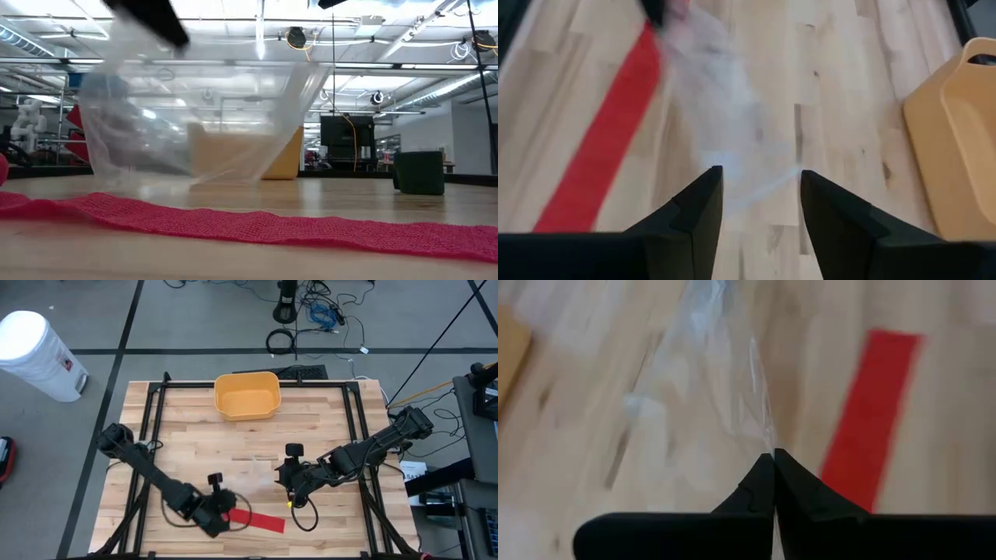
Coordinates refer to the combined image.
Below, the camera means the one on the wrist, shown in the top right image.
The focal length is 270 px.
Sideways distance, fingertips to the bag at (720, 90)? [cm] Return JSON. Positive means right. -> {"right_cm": -3.6}
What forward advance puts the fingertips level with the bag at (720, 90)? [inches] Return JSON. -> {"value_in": 10.2}
